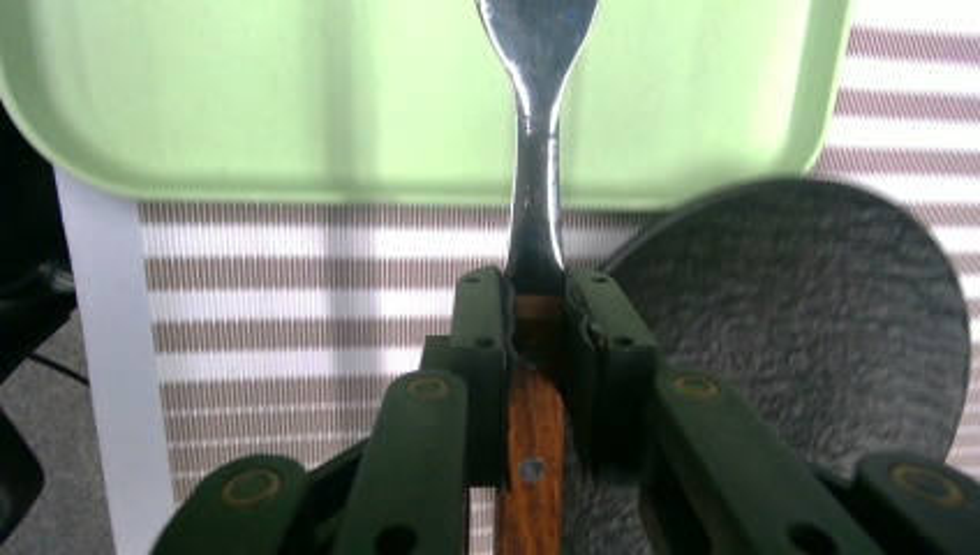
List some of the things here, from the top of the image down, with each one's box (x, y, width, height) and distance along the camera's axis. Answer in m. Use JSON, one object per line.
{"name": "light green tray", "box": [0, 0, 848, 208], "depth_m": 0.187}
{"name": "brown striped placemat", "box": [141, 0, 839, 500], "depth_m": 0.182}
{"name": "black round plate", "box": [603, 178, 368, 296], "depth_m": 0.212}

